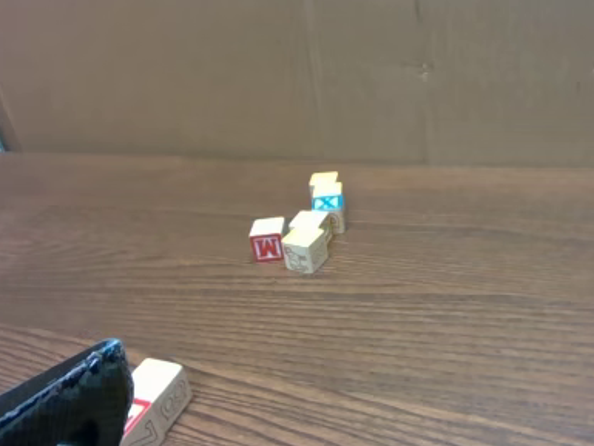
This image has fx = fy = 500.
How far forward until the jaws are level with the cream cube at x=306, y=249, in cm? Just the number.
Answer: 30.6
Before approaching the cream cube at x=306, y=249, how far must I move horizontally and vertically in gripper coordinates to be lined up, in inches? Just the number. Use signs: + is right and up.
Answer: [-2.3, -6.5]
